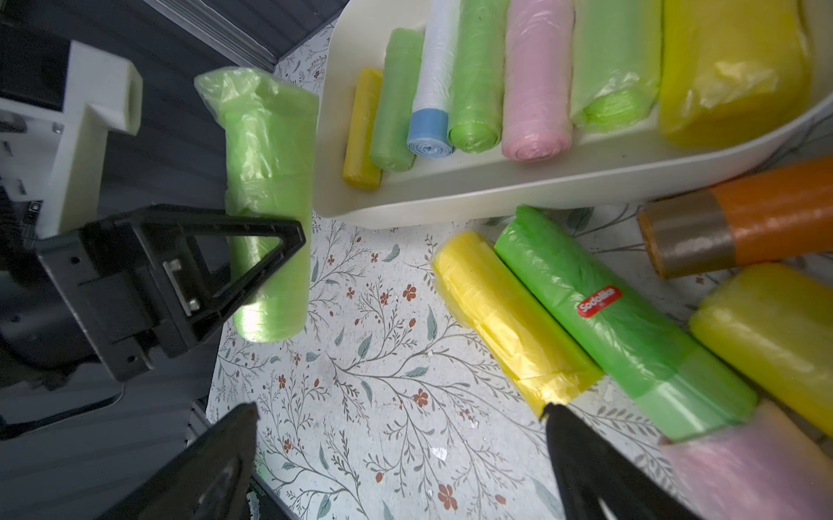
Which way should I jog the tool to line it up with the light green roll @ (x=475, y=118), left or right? Right
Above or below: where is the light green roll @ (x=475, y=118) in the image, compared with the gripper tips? Above
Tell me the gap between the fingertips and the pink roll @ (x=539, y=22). 266 millimeters
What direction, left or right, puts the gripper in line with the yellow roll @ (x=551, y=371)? Right
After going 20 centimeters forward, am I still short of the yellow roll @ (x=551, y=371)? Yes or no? No
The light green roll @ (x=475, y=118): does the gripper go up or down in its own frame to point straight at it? Up
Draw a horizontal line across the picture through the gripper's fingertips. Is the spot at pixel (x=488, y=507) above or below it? Below
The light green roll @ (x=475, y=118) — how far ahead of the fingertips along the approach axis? 199 millimeters
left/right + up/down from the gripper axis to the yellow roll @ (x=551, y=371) Right by 89 millimeters / down by 50 millimeters
